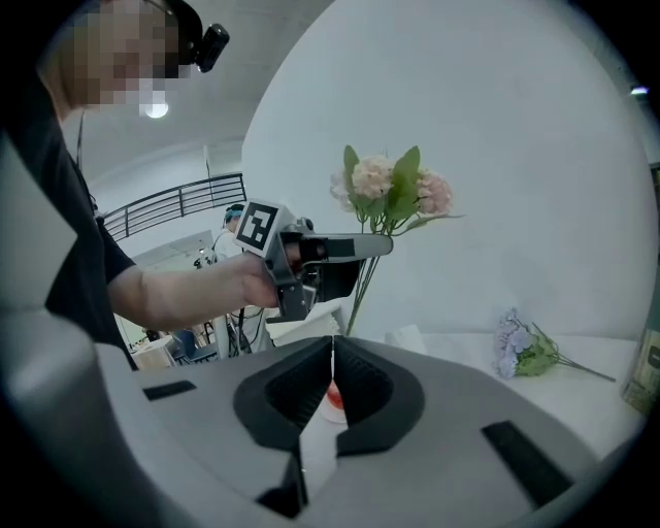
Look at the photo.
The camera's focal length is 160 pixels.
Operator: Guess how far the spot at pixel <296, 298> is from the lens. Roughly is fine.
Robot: 18 centimetres.
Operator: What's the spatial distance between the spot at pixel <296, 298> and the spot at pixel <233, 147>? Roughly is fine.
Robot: 525 centimetres.
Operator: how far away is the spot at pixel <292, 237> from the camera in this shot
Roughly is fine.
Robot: 17 centimetres.
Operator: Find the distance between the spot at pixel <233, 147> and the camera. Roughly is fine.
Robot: 335 centimetres.
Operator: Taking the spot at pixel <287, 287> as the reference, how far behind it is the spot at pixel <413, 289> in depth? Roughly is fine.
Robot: 33 centimetres.
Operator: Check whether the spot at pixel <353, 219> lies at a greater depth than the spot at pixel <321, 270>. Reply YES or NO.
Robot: YES.
